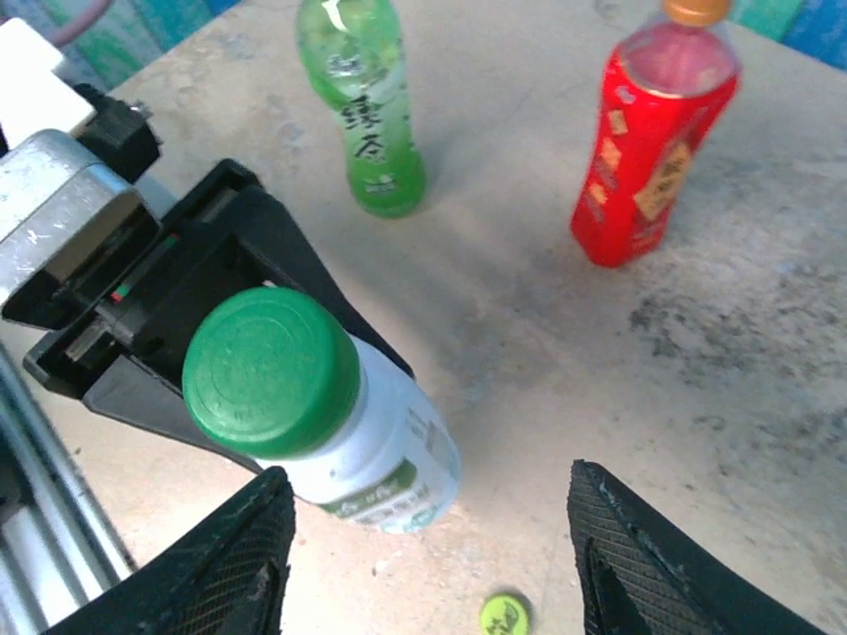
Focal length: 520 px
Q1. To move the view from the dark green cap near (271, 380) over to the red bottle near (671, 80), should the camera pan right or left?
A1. Right

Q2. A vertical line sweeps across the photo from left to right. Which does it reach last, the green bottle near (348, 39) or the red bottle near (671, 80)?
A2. The red bottle

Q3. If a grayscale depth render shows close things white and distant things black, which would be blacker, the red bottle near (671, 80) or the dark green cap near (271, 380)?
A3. The red bottle

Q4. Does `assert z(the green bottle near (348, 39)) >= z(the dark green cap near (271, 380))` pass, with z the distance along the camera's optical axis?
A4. Yes

